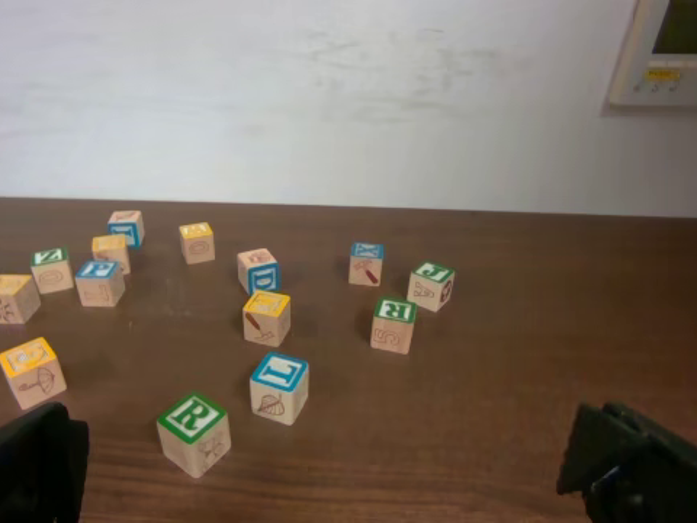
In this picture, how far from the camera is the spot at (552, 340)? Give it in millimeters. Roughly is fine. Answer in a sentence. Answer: The camera is separated from the spot at (552, 340) by 417 millimetres.
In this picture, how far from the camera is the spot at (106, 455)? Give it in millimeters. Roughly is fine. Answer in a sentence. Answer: The camera is separated from the spot at (106, 455) by 273 millimetres.
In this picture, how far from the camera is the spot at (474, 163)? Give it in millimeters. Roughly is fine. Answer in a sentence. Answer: The camera is separated from the spot at (474, 163) by 644 millimetres.
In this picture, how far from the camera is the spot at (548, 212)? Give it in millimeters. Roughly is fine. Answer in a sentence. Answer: The camera is separated from the spot at (548, 212) by 682 millimetres.
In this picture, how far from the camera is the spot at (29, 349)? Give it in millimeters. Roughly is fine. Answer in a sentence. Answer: The camera is separated from the spot at (29, 349) by 304 millimetres.
